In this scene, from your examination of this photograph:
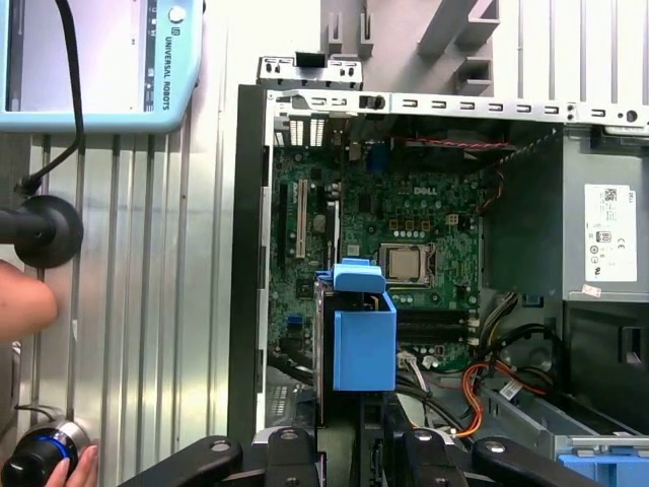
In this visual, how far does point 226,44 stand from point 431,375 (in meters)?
0.45

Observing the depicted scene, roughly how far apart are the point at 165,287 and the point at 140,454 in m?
0.19

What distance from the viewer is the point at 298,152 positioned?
0.45 m

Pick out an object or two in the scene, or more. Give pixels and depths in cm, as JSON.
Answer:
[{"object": "processor socket", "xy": [403, 263], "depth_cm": 44.7}, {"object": "disk", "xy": [364, 345], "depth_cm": 12.4}, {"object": "black knob", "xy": [46, 232], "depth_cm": 42.7}]

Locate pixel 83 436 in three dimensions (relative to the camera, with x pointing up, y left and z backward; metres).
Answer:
(-0.210, 0.269, -0.443)

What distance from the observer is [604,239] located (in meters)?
0.32

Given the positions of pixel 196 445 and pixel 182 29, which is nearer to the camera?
pixel 196 445

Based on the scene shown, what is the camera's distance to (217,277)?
0.46 m

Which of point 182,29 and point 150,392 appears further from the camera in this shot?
point 150,392

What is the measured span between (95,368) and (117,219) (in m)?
0.17

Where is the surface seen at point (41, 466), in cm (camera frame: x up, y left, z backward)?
(-22.0, 28.6, -40.1)

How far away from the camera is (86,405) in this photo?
1.474 ft

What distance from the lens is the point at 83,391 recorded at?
0.45 meters

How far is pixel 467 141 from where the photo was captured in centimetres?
31.5

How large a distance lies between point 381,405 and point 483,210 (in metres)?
0.38

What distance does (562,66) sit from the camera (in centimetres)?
48.7

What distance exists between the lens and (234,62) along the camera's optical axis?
0.47 m

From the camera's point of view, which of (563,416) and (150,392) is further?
(150,392)
